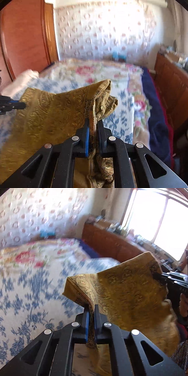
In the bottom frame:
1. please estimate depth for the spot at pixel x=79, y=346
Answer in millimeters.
134
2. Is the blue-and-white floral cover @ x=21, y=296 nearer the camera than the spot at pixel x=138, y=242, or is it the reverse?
blue-and-white floral cover @ x=21, y=296
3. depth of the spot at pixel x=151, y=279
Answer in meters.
0.184
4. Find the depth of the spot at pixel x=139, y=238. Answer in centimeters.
126.1
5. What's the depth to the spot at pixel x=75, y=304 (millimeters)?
202
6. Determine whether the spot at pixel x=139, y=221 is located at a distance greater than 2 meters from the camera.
no
